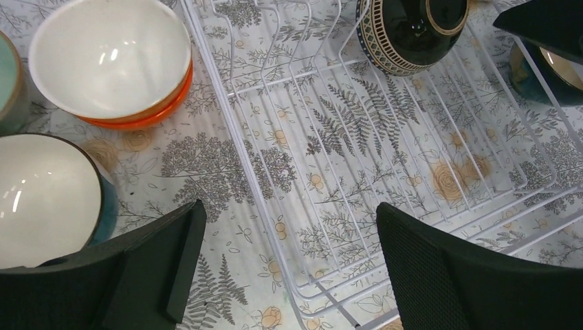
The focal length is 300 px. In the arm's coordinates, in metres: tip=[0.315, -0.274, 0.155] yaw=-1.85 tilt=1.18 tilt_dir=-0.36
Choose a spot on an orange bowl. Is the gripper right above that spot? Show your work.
Orange bowl: at (140, 124)
Where the gripper would land: (263, 230)
Gap right in the picture ≈ -0.108 m
Gap up in the picture ≈ 0.078 m
Picture right, in the arm's axes = (cos(yaw), sin(yaw)) = (cos(-1.85), sin(-1.85)) = (-0.276, -0.961)
Picture up, in the arm's axes = (-sin(yaw), cos(yaw)) = (0.961, -0.276)
Move = gap right × picture right + gap up × picture up = -0.108 × (-0.276, -0.961) + 0.078 × (0.961, -0.276) = (0.105, 0.082) m
Goal = tip + move = (0.315, -0.274) + (0.105, 0.082) = (0.420, -0.192) m
Length of the move = √(0.105² + 0.082²) = 0.133 m
Lined up (within 0.02 m)? 0.133 ≥ 0.02, so no
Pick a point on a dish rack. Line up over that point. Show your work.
Dish rack: at (399, 141)
Where the gripper would land: (263, 230)
Gap right in the picture ≈ 0.149 m
Gap up in the picture ≈ 0.100 m
Picture right, in the arm's axes = (cos(yaw), sin(yaw)) = (cos(-1.85), sin(-1.85)) = (-0.276, -0.961)
Picture up, in the arm's axes = (-sin(yaw), cos(yaw)) = (0.961, -0.276)
Move = gap right × picture right + gap up × picture up = 0.149 × (-0.276, -0.961) + 0.100 × (0.961, -0.276) = (0.055, -0.171) m
Goal = tip + move = (0.315, -0.274) + (0.055, -0.171) = (0.370, -0.445) m
Length of the move = √(0.055² + (-0.171)²) = 0.180 m
Lined up to begin with (within 0.02 m)? 0.180 ≥ 0.02, so no
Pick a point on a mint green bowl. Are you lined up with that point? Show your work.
Mint green bowl: at (15, 101)
Where the gripper would land: (263, 230)
Gap right in the picture ≈ -0.198 m
Gap up in the picture ≈ 0.088 m
Picture right, in the arm's axes = (cos(yaw), sin(yaw)) = (cos(-1.85), sin(-1.85)) = (-0.276, -0.961)
Picture up, in the arm's axes = (-sin(yaw), cos(yaw)) = (0.961, -0.276)
Move = gap right × picture right + gap up × picture up = -0.198 × (-0.276, -0.961) + 0.088 × (0.961, -0.276) = (0.139, 0.166) m
Goal = tip + move = (0.315, -0.274) + (0.139, 0.166) = (0.454, -0.108) m
Length of the move = √(0.139² + 0.166²) = 0.217 m
Lined up (within 0.02 m)? 0.217 ≥ 0.02, so no
